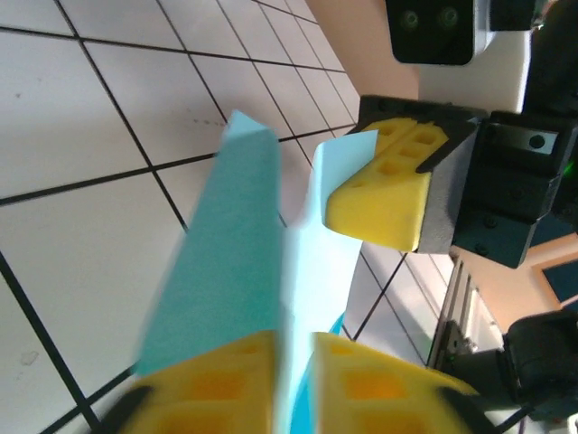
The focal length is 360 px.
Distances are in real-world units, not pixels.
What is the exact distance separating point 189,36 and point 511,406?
0.48m

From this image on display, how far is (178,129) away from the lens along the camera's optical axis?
0.27 metres

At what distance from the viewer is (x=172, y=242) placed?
22.5 centimetres

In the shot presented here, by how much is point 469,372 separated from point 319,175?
14.59 inches

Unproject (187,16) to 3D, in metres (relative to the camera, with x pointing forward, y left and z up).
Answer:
(0.341, 0.096, 0.195)

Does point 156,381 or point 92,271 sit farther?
point 92,271

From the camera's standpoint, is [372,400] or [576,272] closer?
[372,400]

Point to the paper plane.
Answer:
(235,244)

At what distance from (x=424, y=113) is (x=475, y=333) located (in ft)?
1.73

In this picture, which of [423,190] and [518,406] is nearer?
[423,190]

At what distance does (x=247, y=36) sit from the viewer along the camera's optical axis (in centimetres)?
41.8

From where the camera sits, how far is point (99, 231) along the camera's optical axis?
194 mm

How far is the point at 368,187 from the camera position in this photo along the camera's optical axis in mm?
135

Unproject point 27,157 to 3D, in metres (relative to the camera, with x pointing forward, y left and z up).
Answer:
(0.182, 0.134, 0.032)

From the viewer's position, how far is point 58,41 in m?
0.22

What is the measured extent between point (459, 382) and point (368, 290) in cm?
14.2

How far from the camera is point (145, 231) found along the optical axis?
0.706 ft

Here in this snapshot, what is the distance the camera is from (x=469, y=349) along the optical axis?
502 mm
